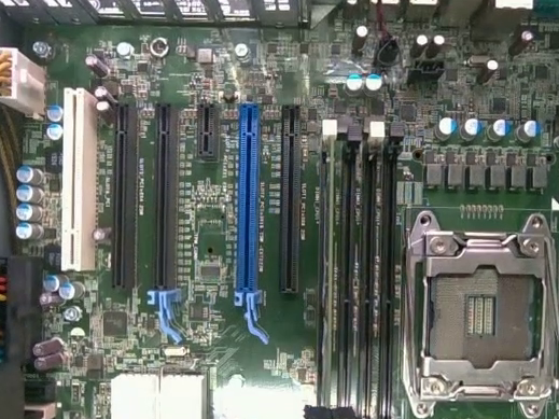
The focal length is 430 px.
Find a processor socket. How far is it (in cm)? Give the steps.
Pixel: (480, 306)
Edges: (483, 399), (485, 232)
Size in the image = √((485 − 483)² + (399 − 232)²) = 167 px
Physical size ≈ 8.3 cm
Depth = focal length × physical size ÷ size in the image = 430 × 8.3 ÷ 167 = 21.4 cm
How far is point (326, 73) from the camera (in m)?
0.212
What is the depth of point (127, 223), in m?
0.210
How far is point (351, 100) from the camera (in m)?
0.212
